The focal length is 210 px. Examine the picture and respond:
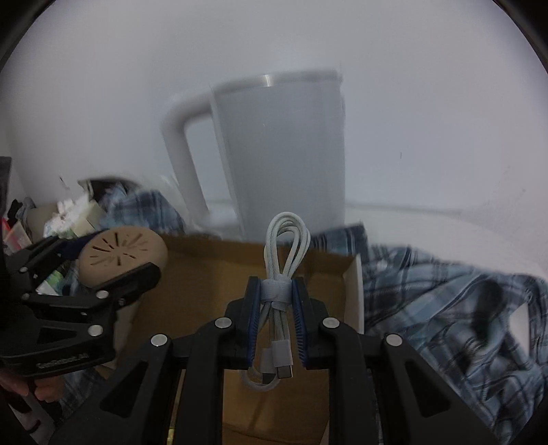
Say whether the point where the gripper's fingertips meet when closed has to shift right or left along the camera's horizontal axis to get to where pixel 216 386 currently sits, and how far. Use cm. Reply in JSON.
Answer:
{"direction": "left", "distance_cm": 1.8}

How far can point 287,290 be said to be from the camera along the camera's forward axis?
0.388 ft

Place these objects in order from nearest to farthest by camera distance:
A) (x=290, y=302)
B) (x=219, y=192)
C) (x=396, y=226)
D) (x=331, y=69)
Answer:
(x=290, y=302) < (x=331, y=69) < (x=396, y=226) < (x=219, y=192)

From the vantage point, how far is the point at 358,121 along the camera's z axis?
24.4 cm

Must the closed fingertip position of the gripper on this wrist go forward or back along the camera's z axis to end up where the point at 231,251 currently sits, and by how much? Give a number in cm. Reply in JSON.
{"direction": "forward", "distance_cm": 9.4}

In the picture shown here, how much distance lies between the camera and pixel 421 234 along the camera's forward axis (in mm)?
266

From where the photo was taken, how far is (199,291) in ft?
0.712

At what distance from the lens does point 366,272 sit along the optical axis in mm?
205

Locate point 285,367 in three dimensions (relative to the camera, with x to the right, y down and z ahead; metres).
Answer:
(0.006, 0.072, 0.092)

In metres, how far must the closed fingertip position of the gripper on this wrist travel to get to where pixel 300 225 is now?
0.046

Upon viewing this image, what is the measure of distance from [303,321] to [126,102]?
456mm

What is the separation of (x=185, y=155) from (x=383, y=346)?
0.724 feet

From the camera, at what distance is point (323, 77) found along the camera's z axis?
0.139 m

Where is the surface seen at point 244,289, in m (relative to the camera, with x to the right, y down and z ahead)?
(-0.031, 0.064, 0.215)

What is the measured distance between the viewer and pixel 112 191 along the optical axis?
35.3 cm

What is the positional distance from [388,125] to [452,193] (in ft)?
0.561

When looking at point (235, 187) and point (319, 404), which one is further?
point (235, 187)

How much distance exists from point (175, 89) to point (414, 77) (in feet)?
1.155

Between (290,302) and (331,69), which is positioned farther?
(331,69)

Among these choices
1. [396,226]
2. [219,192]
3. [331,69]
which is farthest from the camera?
[219,192]

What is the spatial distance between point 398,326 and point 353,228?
124 millimetres

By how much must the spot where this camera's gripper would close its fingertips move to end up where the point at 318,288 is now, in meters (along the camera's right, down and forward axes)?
(0.045, 0.024, 0.075)

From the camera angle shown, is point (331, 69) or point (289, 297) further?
point (331, 69)

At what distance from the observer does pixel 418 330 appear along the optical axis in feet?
0.473

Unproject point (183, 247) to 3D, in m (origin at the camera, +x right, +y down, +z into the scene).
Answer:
(-0.109, 0.023, 0.241)

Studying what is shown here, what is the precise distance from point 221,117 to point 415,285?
0.772 ft

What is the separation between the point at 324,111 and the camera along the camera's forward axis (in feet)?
0.521
